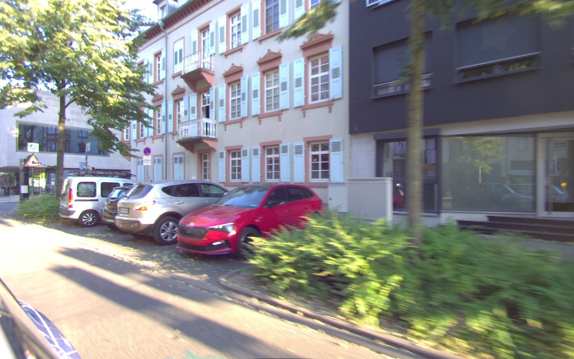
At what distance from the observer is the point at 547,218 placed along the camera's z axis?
8.06 m

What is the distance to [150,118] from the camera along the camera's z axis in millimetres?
16776

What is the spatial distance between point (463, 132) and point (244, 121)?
9259 mm

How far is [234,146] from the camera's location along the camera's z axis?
48.7ft

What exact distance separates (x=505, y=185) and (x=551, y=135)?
1.71 metres

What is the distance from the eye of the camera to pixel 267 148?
13681 millimetres

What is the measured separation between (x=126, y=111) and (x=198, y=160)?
430 centimetres

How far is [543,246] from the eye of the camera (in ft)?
22.3

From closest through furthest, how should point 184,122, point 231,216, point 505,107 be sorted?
1. point 231,216
2. point 505,107
3. point 184,122

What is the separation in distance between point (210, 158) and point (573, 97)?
14.0 metres

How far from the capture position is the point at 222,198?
725cm

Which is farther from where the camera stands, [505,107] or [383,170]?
[383,170]

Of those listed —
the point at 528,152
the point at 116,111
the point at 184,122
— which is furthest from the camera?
the point at 184,122

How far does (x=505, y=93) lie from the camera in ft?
25.7

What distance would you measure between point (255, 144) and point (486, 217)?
926 cm

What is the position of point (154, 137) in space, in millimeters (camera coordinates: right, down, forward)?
(-8527, -2678, 19894)

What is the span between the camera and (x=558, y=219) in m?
7.98

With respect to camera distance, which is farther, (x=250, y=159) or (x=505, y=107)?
(x=250, y=159)

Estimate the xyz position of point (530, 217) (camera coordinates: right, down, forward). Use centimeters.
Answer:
(682, 104, 820)

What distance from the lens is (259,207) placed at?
632 cm

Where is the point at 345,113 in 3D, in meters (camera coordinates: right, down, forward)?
(2.32, -2.32, 11.00)

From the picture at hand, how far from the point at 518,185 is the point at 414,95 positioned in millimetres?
6778

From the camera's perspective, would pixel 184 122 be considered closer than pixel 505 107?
No
